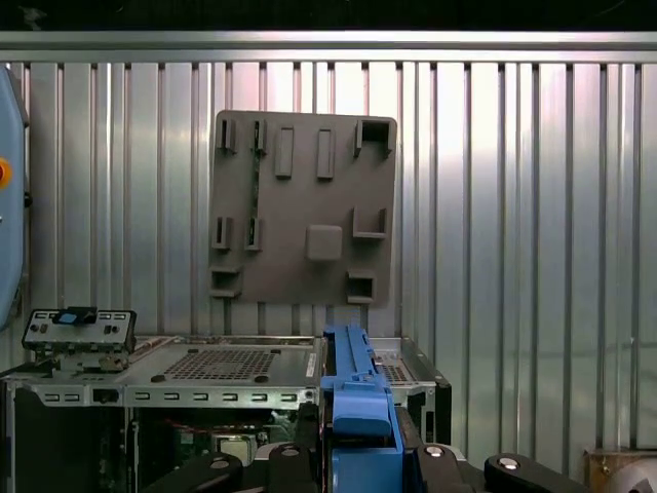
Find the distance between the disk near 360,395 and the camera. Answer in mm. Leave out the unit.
130
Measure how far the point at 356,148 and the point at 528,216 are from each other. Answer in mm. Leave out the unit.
218
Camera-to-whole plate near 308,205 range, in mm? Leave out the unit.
462
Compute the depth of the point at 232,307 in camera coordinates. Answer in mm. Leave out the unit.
473
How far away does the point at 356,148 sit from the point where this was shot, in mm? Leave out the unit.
432
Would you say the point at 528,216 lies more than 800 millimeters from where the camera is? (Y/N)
N
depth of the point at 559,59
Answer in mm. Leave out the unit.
465
